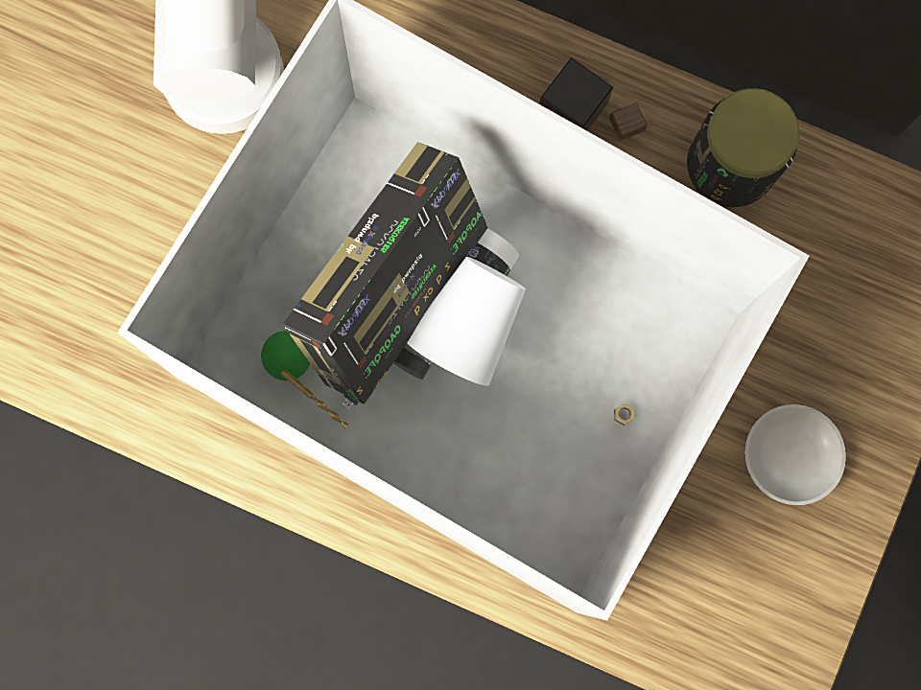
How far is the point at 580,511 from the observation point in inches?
47.26

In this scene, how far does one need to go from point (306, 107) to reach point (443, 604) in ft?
3.191

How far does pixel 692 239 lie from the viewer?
111.1 cm

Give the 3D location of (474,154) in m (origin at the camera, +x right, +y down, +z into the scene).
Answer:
(0.012, -0.166, 1.222)

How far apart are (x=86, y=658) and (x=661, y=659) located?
3.292 ft

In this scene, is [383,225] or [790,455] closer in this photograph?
[383,225]

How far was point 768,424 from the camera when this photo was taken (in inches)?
47.61

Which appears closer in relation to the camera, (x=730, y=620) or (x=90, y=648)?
(x=730, y=620)

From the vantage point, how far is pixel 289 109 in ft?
3.557

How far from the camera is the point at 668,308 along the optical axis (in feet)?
4.038

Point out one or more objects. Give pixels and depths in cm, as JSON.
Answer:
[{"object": "box", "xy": [388, 272], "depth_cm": 105.4}, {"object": "cup", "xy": [469, 321], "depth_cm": 109.4}]

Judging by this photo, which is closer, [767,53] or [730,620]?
[730,620]

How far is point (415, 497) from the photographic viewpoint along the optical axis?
1.200 m

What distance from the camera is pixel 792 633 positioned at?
1.189 metres

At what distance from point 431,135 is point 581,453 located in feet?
1.014

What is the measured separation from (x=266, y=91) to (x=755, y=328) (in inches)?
18.75

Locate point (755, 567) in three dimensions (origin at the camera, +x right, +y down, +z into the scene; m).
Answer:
(0.251, 0.190, 1.198)

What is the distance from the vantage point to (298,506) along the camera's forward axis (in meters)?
1.201
